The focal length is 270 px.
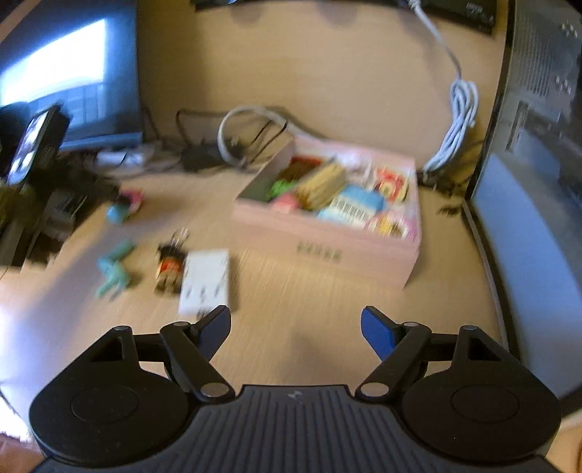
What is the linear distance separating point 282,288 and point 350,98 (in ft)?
1.026

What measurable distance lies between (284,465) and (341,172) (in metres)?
0.300

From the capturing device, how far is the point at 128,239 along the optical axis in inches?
11.97

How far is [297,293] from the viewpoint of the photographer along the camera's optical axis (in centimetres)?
25.5

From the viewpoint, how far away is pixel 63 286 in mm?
250

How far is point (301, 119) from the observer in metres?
0.420

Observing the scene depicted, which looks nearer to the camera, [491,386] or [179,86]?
[491,386]

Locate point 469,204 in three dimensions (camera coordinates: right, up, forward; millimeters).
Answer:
(266, 63, 350)

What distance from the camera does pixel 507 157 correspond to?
0.831 ft

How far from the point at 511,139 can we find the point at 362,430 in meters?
0.406

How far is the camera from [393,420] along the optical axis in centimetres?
4.6

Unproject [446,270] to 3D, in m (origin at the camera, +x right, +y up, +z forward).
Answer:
(0.173, -0.027, 0.273)

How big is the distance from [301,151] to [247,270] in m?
0.212

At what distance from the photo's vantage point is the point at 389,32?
293 mm

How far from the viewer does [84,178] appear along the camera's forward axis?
21.7cm

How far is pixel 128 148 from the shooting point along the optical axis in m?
0.490

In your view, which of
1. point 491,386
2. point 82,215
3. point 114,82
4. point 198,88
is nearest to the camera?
point 491,386

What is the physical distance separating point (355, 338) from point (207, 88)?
1.504 ft

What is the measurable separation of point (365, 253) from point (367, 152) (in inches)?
7.14

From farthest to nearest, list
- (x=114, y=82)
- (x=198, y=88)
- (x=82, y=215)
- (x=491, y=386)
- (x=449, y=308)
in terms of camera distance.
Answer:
(x=198, y=88) > (x=82, y=215) > (x=114, y=82) > (x=449, y=308) > (x=491, y=386)

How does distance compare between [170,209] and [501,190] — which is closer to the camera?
[501,190]

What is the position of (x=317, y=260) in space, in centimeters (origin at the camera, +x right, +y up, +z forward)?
(2.4, -1.4, 27.6)

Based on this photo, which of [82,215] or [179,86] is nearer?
[82,215]
